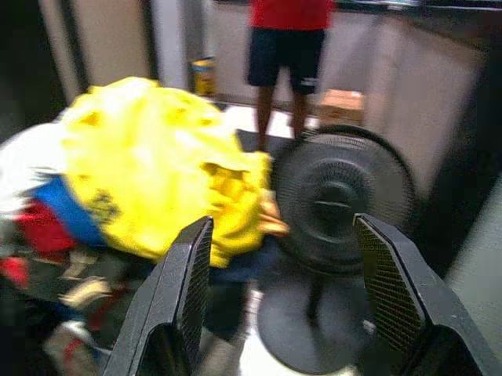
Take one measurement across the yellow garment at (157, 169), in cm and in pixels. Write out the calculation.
True size ~ 24.8 cm
Edge pixels: (68, 159), (267, 183)
Size in pixels = sqrt((267 - 68)**2 + (183 - 159)**2) = 200 px
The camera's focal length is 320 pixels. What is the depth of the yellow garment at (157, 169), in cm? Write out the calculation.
Distance from the camera = focal length * true size / size in pixels = 320 * 24.8 / 200 = 39.7 cm
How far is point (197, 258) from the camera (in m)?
0.087
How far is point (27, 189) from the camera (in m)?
0.361
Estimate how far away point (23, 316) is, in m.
0.373
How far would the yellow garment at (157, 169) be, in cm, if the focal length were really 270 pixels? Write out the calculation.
Distance from the camera = focal length * true size / size in pixels = 270 * 24.8 / 200 = 33.5 cm
